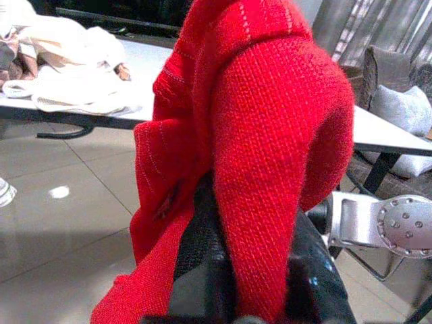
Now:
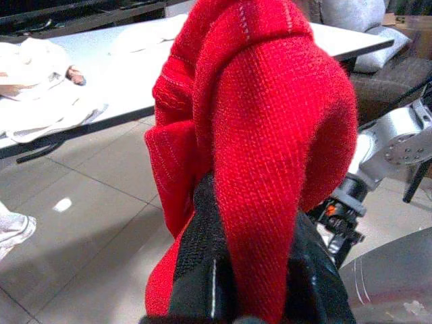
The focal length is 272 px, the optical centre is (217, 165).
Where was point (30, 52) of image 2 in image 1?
[93, 37]
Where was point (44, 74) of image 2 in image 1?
[95, 59]
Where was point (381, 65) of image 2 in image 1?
[415, 174]
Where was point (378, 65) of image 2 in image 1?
[413, 172]
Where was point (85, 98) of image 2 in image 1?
[122, 94]
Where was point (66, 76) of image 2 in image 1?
[114, 69]
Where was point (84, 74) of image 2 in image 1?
[131, 74]
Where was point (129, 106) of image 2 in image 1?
hidden
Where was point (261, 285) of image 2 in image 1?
on the gripper
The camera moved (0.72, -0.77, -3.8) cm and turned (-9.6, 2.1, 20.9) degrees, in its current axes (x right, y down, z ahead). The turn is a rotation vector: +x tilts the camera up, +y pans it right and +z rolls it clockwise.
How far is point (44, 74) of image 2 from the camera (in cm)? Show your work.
Same point in image 1: (95, 59)
Lens distortion: small
Corrected for the turn = (95, 59) rotated by (9.6, -2.1, -20.9) degrees = (33, 60)
Shift in y = 60 − 74 = -14 px
Pixels from centre = 60 − 165 = -105 px
Depth = (focal length × move down − pixels from centre × move ahead) ÷ shift = (272 × (-0.77) − (-105) × (-3.8)) ÷ (-14) = (-209.44 − 399) ÷ (-14) = -608.44 ÷ (-14) = 43.5 cm
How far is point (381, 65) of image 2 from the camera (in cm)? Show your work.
Same point in image 1: (415, 174)
Lens distortion: small
Corrected for the turn = (415, 174) rotated by (9.6, -2.1, -20.9) degrees = (388, 59)
Shift in x = 388 − 381 = 7 px, too small to triangulate
Depth by eye ≈ 115.1 cm
